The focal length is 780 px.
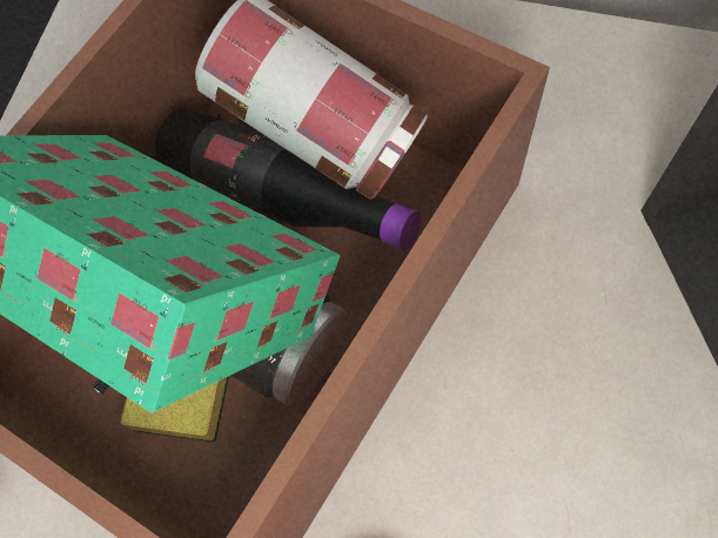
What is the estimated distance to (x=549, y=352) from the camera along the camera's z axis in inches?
25.07

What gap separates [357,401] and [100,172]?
0.720 feet

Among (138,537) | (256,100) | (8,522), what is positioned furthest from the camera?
(8,522)

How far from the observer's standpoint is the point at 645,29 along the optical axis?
747mm

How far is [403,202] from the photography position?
27.25 inches

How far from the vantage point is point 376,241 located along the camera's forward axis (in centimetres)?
68.0

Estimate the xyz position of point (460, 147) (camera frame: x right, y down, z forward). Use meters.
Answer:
(0.086, -0.104, 0.671)

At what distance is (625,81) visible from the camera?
727 millimetres

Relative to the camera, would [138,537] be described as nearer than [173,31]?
Yes

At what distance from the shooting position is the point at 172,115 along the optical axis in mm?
648

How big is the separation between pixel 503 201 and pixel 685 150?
0.490 feet

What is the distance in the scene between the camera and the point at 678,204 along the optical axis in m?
0.65

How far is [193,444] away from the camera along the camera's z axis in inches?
24.57

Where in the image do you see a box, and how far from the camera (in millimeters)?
(108, 256), 377 millimeters

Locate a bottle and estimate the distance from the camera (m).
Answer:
[274, 179], 0.591 m

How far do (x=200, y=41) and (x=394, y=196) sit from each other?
21.4 centimetres

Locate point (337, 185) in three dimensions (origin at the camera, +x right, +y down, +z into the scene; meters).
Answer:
(-0.016, -0.063, 0.584)

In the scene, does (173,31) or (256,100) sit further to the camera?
(173,31)

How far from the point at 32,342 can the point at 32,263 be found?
0.30 metres

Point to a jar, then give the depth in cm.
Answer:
[307, 95], 51.9 cm
